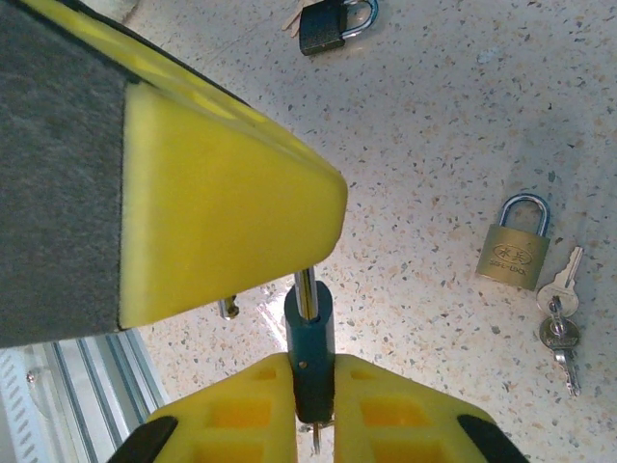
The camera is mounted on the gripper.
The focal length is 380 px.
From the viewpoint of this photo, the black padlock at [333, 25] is 0.229 metres away.
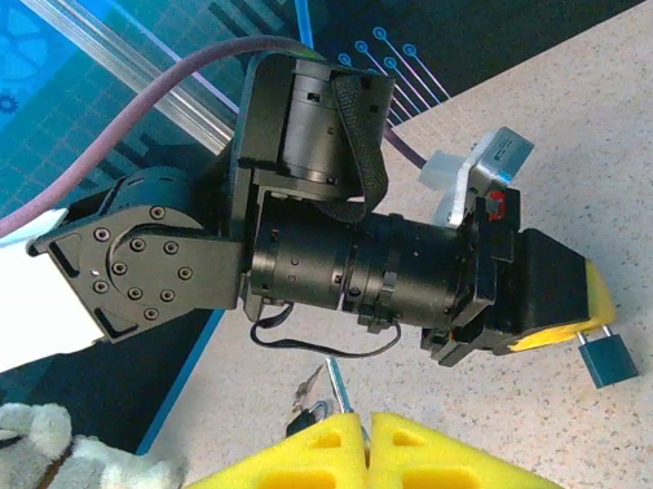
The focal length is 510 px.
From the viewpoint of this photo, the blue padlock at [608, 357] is 0.263 metres away.
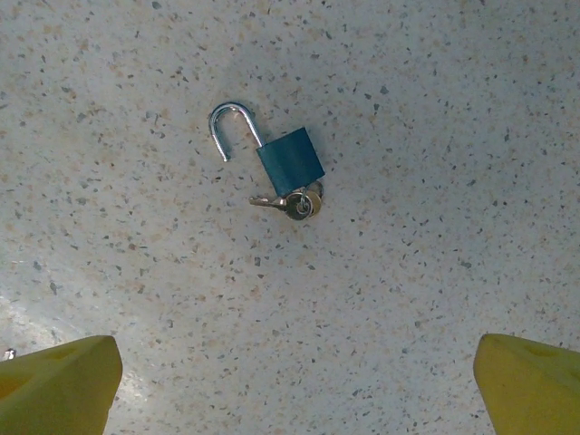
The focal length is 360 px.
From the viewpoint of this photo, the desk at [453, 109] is 0.186 metres away.
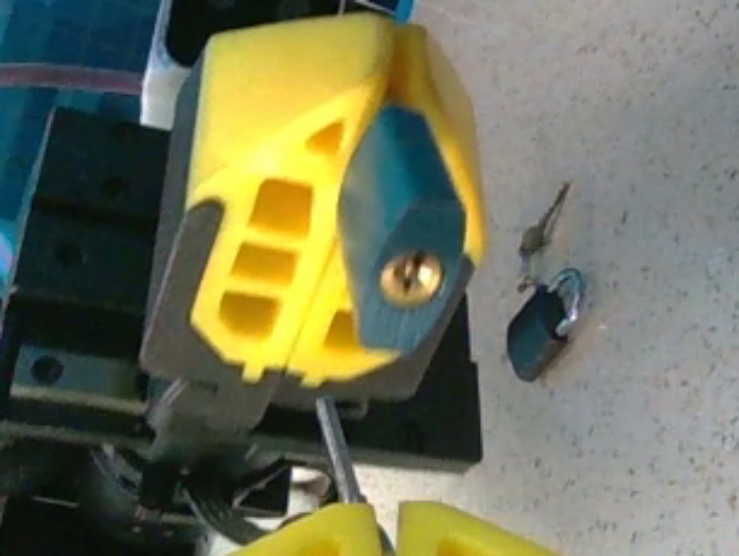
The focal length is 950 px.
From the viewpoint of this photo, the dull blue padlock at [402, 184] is 0.120 metres away.
